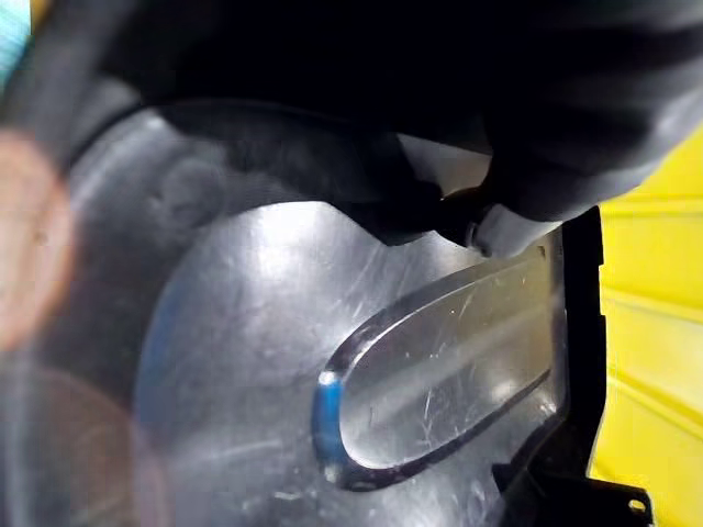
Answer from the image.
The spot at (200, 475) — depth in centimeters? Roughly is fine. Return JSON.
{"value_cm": 7}
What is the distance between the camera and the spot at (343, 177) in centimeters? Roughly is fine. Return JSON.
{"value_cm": 8}
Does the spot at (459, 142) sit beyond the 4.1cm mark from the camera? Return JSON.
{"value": true}
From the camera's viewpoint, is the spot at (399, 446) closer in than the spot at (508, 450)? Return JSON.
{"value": true}
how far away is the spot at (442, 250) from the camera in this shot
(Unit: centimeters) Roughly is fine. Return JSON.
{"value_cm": 10}
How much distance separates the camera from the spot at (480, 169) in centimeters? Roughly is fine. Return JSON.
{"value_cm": 11}
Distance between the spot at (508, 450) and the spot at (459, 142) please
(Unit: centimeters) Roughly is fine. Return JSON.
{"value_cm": 12}
